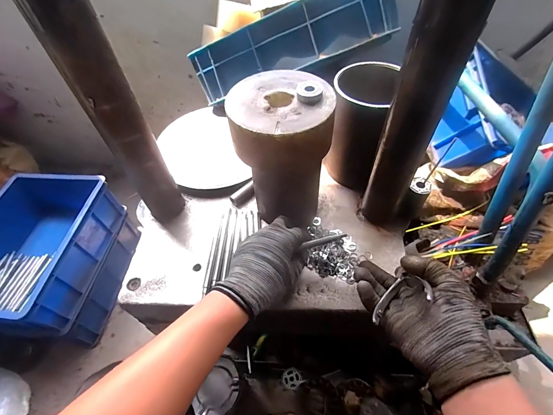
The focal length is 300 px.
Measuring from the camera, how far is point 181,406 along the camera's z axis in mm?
329

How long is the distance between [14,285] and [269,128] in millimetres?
836

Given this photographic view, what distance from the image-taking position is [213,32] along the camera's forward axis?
2.399 ft

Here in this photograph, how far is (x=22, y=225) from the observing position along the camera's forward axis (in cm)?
88.8

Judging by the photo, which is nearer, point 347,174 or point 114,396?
point 114,396

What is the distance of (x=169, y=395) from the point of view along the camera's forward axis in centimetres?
32.2

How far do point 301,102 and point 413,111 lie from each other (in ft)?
0.45

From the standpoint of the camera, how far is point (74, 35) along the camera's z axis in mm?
310

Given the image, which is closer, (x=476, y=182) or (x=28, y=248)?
(x=476, y=182)

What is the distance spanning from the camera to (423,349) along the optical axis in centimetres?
29.5

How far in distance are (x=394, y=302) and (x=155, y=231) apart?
0.41m

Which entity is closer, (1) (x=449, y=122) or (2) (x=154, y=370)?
(2) (x=154, y=370)

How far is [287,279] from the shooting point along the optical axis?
401mm

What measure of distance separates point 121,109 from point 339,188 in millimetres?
389

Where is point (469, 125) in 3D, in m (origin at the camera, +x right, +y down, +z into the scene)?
(0.411, -0.175, 0.627)

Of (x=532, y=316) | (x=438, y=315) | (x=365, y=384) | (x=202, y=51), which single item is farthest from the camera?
(x=532, y=316)

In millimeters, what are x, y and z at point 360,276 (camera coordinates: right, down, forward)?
(107, 89, 379)

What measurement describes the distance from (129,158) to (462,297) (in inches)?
18.14

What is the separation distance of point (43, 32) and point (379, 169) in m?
0.44

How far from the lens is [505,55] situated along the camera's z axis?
0.87 m

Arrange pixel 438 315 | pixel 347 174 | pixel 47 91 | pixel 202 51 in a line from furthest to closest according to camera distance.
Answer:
pixel 47 91 > pixel 202 51 > pixel 347 174 > pixel 438 315

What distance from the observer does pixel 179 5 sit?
82.7 centimetres

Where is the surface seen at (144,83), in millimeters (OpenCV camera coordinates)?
(-436, -409, 991)
